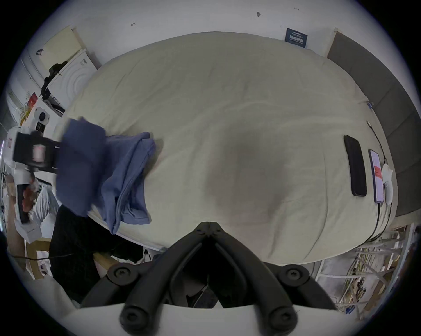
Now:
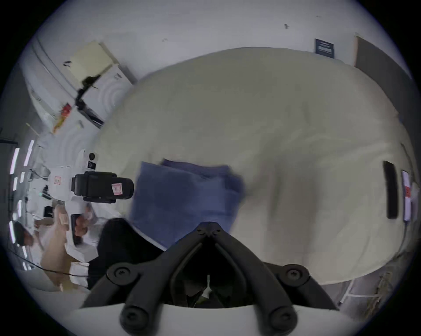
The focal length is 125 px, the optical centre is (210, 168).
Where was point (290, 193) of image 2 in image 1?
[211, 156]
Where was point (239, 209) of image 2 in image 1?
[157, 174]
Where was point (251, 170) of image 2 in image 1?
[173, 134]
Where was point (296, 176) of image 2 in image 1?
[221, 138]
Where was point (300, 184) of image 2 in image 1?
[225, 146]
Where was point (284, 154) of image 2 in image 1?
[210, 118]
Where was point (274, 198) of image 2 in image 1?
[193, 161]
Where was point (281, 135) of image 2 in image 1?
[211, 101]
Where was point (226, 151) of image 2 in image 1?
[154, 119]
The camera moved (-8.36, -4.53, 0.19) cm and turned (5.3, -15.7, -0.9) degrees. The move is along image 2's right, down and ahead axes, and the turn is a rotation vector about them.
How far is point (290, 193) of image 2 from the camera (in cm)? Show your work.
Match in image 1: (211, 156)
Lens distortion: too large to triangulate
Depth ≈ 18.6 cm
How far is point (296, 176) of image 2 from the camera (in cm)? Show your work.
Match in image 1: (221, 138)
Lens distortion: too large to triangulate
Depth ≈ 19.2 cm
